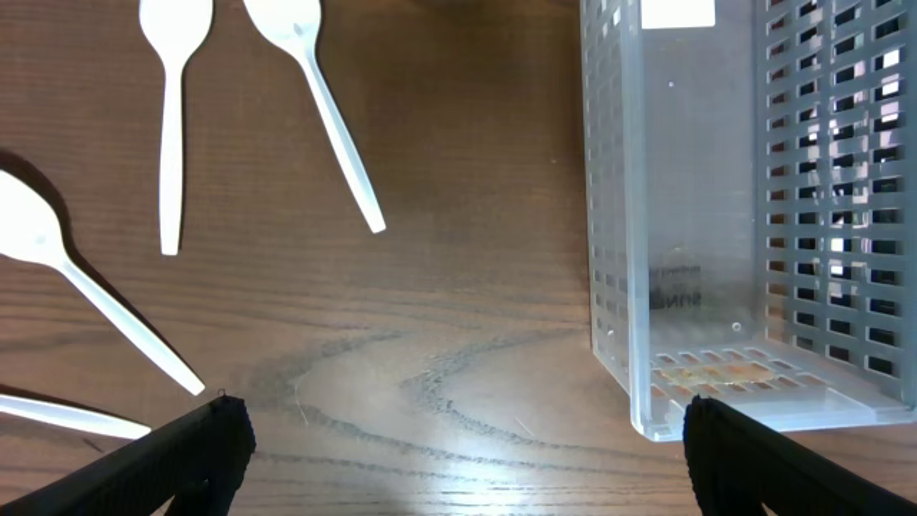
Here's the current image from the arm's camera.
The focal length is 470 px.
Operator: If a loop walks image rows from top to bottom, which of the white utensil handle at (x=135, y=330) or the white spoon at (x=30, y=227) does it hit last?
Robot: the white utensil handle
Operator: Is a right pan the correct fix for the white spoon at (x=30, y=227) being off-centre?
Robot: no
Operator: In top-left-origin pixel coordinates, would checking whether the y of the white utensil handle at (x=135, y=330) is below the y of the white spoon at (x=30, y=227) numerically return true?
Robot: no
